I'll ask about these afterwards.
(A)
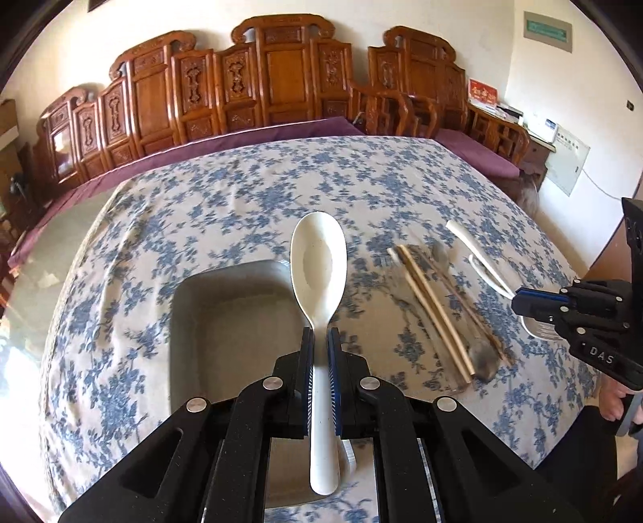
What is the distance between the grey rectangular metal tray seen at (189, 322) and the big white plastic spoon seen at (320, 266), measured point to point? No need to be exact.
About 16 centimetres

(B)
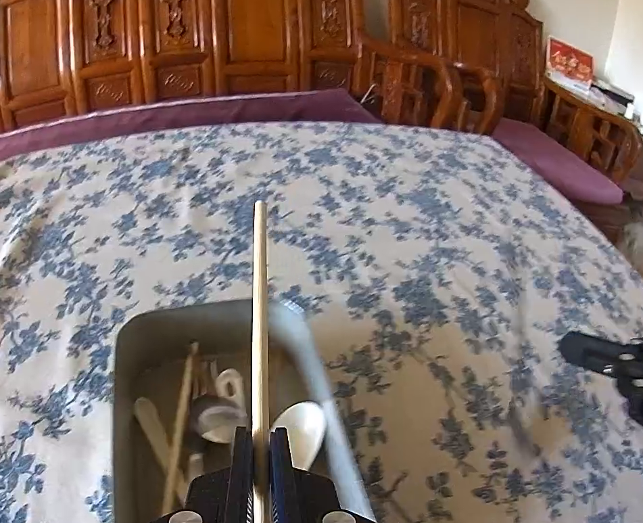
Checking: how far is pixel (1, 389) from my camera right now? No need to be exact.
About 24 centimetres

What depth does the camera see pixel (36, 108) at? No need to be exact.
About 104 centimetres

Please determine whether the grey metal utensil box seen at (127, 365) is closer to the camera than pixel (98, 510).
No

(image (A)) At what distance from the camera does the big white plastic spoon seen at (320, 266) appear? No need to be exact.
About 15 centimetres

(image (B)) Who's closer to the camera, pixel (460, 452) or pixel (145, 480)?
Pixel (145, 480)

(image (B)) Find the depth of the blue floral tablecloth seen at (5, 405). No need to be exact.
About 23 centimetres

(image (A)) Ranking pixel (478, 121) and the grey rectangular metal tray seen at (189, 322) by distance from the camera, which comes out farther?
Pixel (478, 121)

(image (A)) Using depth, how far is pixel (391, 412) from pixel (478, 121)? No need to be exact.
About 172 centimetres

